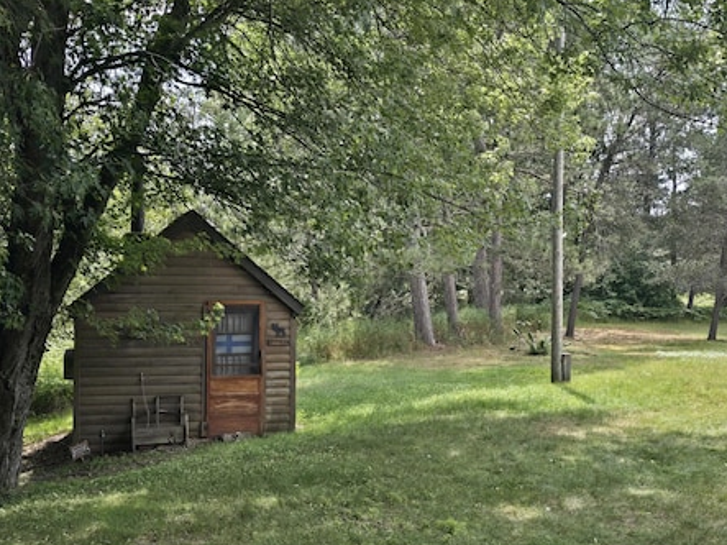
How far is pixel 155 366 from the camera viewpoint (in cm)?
1363

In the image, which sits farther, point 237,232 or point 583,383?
point 583,383

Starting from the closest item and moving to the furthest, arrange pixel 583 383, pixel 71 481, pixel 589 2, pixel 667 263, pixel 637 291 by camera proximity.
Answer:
pixel 589 2 < pixel 71 481 < pixel 583 383 < pixel 667 263 < pixel 637 291

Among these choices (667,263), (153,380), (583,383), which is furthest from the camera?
(667,263)

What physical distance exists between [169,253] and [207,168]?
5.33 metres

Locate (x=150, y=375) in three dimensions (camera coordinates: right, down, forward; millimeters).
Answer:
(-3708, 1782, 13615)

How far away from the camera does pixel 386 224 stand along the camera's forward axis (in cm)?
846

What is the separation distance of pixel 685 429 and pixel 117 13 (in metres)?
9.87

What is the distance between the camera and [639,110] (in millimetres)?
29379

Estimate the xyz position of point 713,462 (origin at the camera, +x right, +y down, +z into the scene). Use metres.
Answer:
(4.41, 2.39, 9.51)

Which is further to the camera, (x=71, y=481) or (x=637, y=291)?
(x=637, y=291)

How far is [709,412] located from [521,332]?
1431cm

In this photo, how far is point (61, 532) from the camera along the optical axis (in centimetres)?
686

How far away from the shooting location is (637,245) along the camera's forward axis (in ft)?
120

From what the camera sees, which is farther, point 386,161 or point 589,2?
point 386,161

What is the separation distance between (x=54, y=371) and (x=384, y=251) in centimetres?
1305

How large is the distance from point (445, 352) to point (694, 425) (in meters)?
13.0

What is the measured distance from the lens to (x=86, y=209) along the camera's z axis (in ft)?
27.4

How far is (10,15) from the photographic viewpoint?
210 inches

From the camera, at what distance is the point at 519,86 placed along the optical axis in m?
10.6

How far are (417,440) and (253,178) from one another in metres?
5.06

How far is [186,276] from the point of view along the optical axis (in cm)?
1349

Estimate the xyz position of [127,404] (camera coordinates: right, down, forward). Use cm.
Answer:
(-406, 227, 1350)
